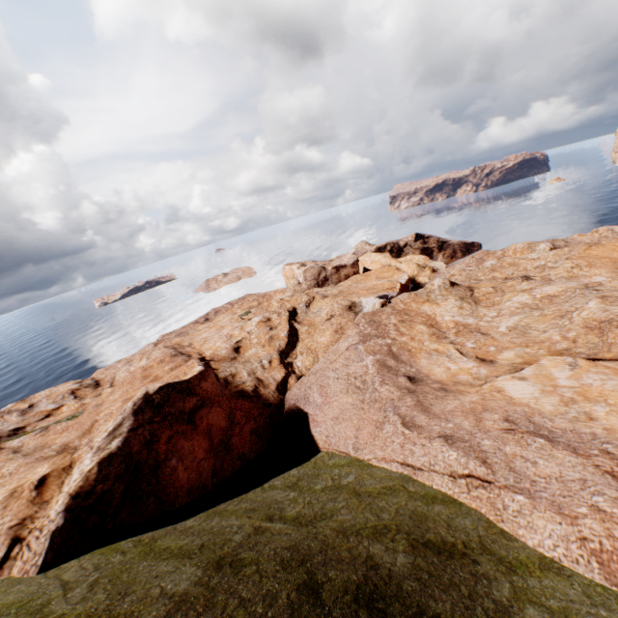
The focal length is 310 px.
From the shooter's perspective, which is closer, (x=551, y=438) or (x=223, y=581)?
(x=223, y=581)

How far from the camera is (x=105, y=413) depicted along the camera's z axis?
2273 centimetres

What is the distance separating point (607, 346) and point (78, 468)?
3274 cm

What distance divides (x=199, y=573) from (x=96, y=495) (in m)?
6.66

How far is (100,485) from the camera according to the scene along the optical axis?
13.5 metres

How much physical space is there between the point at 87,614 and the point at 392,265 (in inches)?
2541

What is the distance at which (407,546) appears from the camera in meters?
11.9

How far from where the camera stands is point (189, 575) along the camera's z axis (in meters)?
9.48

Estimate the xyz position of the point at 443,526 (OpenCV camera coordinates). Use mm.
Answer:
(5844, 9447, 13406)

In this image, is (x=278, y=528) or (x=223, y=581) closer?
(x=223, y=581)

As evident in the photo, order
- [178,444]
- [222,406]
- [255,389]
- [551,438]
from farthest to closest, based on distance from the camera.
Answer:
[255,389] > [222,406] > [178,444] > [551,438]

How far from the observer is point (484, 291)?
37.3m

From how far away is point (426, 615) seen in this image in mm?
9297

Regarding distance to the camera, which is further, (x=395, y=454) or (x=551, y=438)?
(x=395, y=454)

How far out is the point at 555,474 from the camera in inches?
545

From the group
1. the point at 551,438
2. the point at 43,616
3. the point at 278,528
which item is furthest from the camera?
the point at 551,438

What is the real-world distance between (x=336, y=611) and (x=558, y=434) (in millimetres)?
14044

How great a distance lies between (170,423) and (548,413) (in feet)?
72.9

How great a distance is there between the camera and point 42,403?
1374 inches

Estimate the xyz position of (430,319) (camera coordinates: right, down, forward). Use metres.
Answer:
(13.36, 1.12, 34.06)

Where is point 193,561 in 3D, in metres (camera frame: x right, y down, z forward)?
(-3.82, 8.36, 10.23)

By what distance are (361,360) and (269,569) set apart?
754 inches

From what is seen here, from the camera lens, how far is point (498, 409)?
60.7 feet
